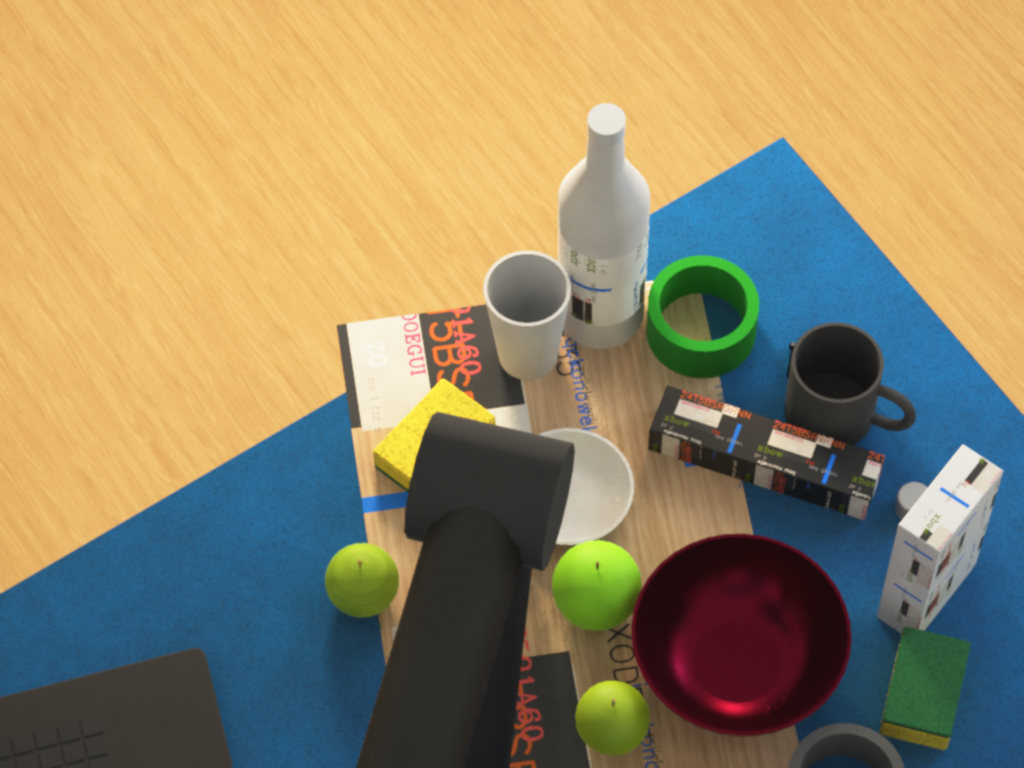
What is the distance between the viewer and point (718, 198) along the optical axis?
2625 mm

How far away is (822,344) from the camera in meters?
2.486

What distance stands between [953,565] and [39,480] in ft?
4.794

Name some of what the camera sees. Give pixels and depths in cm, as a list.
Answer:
- bottle (604, 236): 238.8 cm
- bowl (741, 634): 241.3 cm

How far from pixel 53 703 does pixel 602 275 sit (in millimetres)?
575

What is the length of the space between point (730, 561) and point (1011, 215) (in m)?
1.367

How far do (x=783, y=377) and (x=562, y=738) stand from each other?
1.273ft

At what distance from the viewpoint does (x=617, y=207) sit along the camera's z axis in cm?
237.2

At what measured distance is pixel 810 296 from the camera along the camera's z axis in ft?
8.446

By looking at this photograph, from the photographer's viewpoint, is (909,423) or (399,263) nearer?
(909,423)

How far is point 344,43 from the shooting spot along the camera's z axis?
12.435ft

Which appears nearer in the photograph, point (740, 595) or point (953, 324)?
point (740, 595)

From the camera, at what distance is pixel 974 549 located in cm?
239.5

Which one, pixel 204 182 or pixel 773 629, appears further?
pixel 204 182

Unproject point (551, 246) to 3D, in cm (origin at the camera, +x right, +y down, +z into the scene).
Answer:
(4.9, -17.2, 363.7)

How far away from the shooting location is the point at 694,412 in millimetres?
2475

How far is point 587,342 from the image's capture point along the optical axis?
2545 mm

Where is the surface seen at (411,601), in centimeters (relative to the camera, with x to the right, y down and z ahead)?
(-6.6, 14.2, 190.4)
